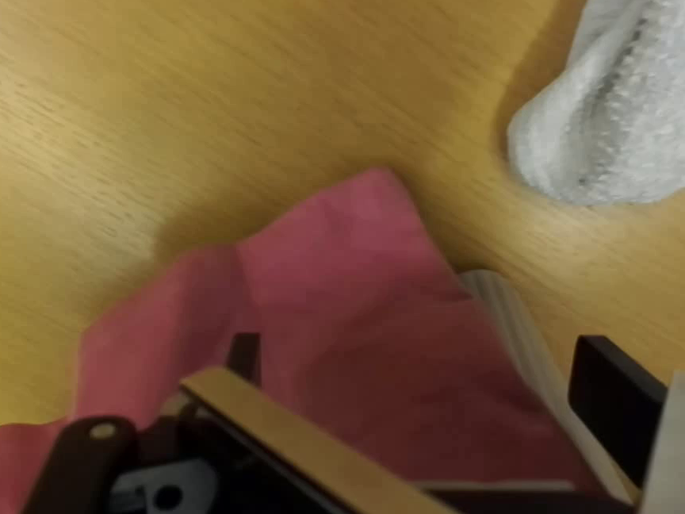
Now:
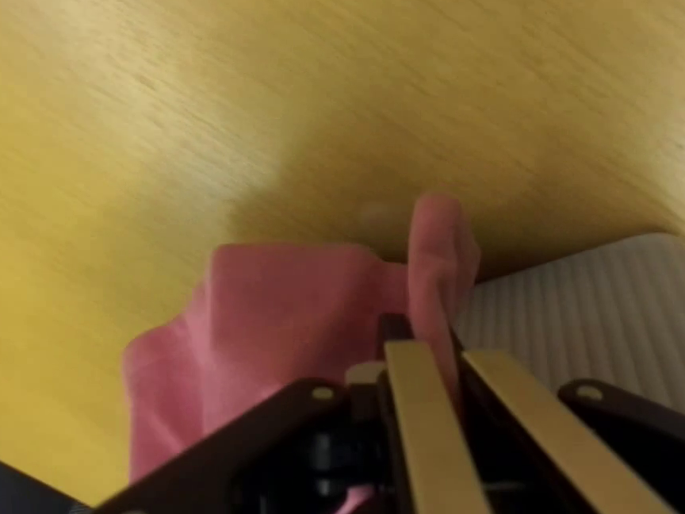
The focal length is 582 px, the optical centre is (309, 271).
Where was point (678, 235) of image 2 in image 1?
[498, 271]
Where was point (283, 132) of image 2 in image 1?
[116, 180]
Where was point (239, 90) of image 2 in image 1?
[66, 139]
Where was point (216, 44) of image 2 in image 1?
[37, 91]
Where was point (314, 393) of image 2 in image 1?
on the gripper
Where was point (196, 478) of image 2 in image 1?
on the gripper
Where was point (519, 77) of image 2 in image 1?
[338, 125]
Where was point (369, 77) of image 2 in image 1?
[196, 125]
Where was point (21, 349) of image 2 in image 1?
out of view
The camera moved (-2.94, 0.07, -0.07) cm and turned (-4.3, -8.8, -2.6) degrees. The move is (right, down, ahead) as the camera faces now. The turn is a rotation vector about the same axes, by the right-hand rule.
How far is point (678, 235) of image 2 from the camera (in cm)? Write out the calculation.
In image 1: (498, 271)
Lens distortion: small
With the camera's turn undone = (498, 271) rotated by (4.3, 8.8, 2.6) degrees = (604, 237)
Parallax in x = 604 - 678 = -74 px
Pixels from centre = 604 - 309 = 295 px
Depth = (focal length · move right - pixels from centre · move ahead) / parallax = (582 · (-2.94) - 295 · (-0.07)) / (-74) = (-1711.08 - (-20.65)) / (-74) = -1690.43 / (-74) = 22.8 cm
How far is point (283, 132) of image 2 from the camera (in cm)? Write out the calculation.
In image 1: (116, 180)
Lens distortion: small
With the camera's turn undone = (116, 180) rotated by (4.3, 8.8, 2.6) degrees = (214, 132)
Parallax in x = 214 - 283 = -69 px
Pixels from centre = 214 - 309 = -95 px
Depth = (focal length · move right - pixels from centre · move ahead) / parallax = (582 · (-2.94) - (-95) · (-0.07)) / (-69) = (-1711.08 - 6.65) / (-69) = -1717.73 / (-69) = 24.9 cm
